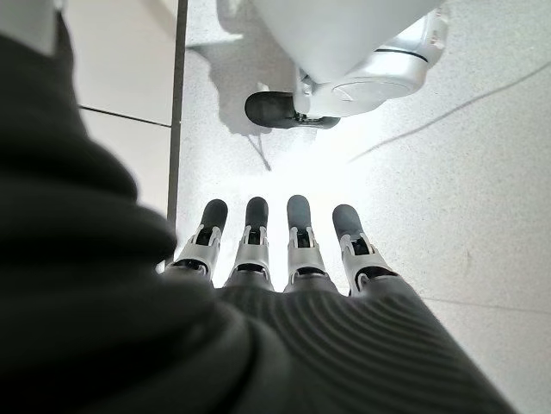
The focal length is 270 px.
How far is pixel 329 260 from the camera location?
0.59 m

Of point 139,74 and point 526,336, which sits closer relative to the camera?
point 139,74

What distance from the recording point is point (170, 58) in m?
0.44

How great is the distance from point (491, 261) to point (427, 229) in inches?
5.61

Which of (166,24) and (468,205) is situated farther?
(468,205)

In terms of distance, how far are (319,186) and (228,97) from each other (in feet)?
0.86

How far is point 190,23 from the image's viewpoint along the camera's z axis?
0.53 meters

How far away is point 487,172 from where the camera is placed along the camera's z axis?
1.805ft

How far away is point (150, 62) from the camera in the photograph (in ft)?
1.26

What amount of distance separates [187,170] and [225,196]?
0.309ft

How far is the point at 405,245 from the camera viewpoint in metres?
0.58

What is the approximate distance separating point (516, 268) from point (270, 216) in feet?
1.68

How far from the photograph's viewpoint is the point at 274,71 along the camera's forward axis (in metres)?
0.54

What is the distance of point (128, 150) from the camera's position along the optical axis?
353 mm

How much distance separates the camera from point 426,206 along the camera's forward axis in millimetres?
565

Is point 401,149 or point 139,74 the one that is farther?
point 401,149

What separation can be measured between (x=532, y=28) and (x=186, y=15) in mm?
637

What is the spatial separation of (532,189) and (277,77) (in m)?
0.55

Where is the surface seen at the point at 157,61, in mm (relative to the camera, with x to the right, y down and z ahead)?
(-145, -187, 405)

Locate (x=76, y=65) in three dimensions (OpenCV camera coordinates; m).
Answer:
(-0.165, -0.114, 0.256)

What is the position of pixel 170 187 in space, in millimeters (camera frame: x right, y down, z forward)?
(-164, -6, 519)
